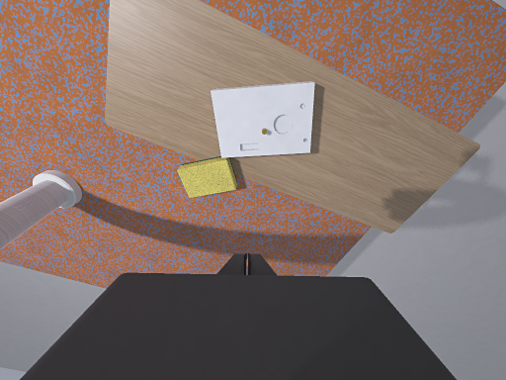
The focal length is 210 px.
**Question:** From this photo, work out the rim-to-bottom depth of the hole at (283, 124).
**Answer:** 0.6 cm.

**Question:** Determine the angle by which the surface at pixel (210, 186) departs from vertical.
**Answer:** 90 degrees.

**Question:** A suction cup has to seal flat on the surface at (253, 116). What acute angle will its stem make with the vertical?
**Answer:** 0 degrees.

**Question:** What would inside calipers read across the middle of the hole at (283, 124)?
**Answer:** 3.3 cm.

